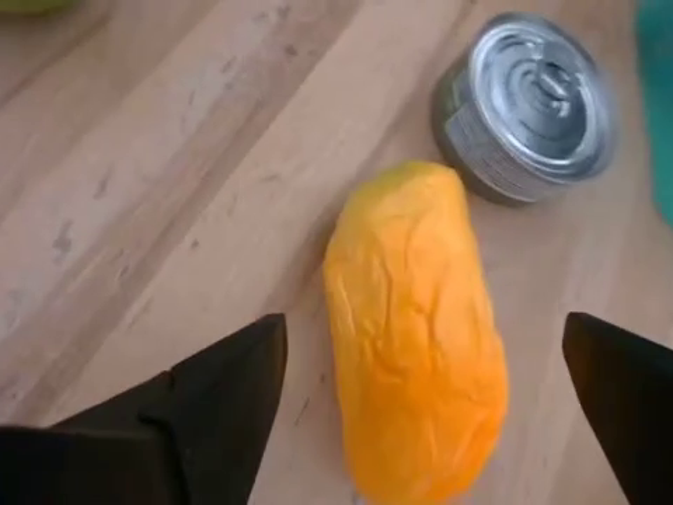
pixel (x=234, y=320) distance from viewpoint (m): 0.17
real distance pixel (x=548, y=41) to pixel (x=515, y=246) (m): 0.10
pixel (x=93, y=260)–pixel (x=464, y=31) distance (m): 0.21
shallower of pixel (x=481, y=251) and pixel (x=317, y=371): pixel (x=317, y=371)
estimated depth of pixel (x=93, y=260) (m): 0.16
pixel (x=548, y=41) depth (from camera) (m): 0.20
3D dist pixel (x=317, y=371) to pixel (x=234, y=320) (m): 0.04
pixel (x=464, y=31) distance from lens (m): 0.24
